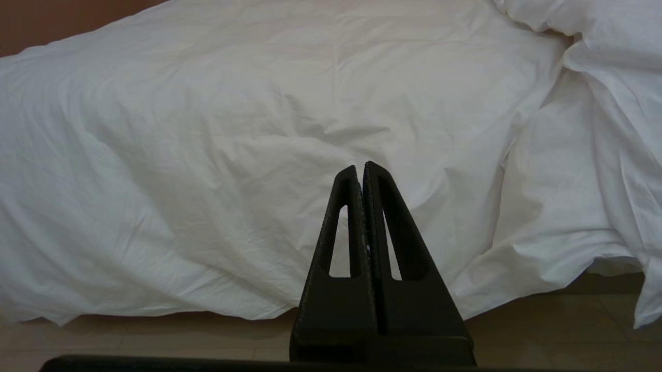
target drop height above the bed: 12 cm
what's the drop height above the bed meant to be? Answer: the drop height above the bed is meant to be 12 cm.
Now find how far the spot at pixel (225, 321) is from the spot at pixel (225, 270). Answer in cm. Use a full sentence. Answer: distance from the spot at pixel (225, 270) to the spot at pixel (225, 321) is roughly 29.2cm
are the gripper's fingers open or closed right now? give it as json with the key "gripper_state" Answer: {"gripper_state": "closed"}
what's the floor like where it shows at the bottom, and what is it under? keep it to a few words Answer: tiled floor, under the bedding's edge
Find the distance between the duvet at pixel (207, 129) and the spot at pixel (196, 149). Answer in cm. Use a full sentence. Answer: A string stretched from the duvet at pixel (207, 129) to the spot at pixel (196, 149) would measure 3.5cm.
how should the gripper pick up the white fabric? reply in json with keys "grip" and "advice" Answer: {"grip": "pinch a loose fold or the hanging edge", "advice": "pull slowly so it doesn't snag or drag everything off"}
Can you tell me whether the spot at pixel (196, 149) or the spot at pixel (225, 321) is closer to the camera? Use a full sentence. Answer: Comparing the spot at pixel (196, 149) and the spot at pixel (225, 321), the smaller distance from the camera belongs to the spot at pixel (196, 149).
